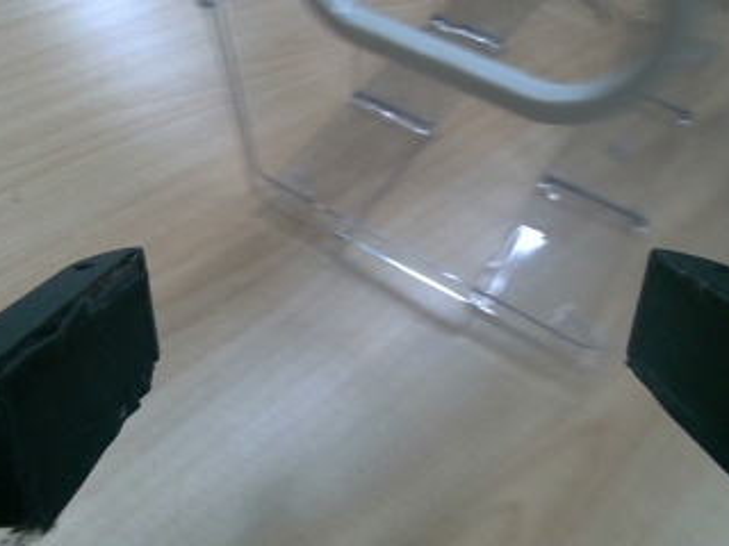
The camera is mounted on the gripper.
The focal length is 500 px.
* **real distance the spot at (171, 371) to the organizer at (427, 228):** 11.1 centimeters
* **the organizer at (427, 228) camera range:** 20.3 centimeters
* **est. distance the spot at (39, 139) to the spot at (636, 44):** 31.1 centimeters
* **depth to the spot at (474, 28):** 27.8 centimeters
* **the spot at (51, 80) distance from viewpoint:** 24.3 centimeters
